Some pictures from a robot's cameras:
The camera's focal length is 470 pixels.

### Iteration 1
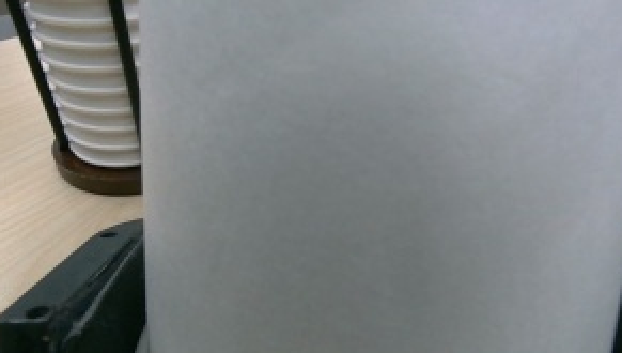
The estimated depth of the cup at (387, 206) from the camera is 49 millimeters.
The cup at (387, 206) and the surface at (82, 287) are 49 millimeters apart.
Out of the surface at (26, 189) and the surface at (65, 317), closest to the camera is the surface at (65, 317).

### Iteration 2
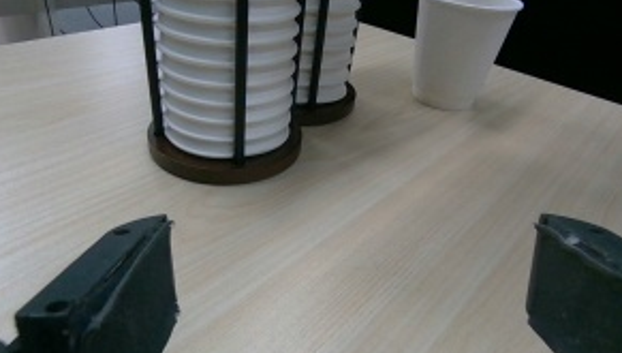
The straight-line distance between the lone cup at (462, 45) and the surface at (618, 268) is 347 millimeters.

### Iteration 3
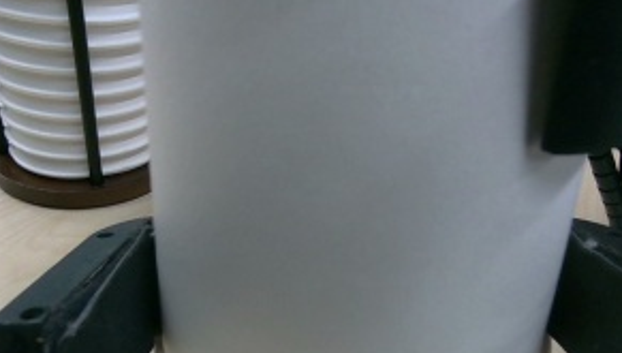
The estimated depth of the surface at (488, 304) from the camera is 63 millimeters.
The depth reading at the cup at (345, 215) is 55 millimeters.
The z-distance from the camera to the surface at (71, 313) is 64 millimeters.
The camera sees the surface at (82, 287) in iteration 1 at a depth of 69 millimeters.
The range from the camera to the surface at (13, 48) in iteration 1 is 474 millimeters.
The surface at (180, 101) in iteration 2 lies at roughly 283 millimeters from the camera.
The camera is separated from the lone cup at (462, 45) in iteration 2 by 389 millimeters.
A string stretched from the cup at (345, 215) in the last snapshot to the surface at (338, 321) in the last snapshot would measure 15 millimeters.
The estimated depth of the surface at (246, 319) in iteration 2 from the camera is 207 millimeters.
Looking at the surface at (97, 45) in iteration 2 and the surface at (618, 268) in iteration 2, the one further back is the surface at (97, 45) in iteration 2.
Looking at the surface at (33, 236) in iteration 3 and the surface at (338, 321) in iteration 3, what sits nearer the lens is the surface at (338, 321) in iteration 3.
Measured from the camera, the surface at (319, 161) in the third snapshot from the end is 49 millimeters away.
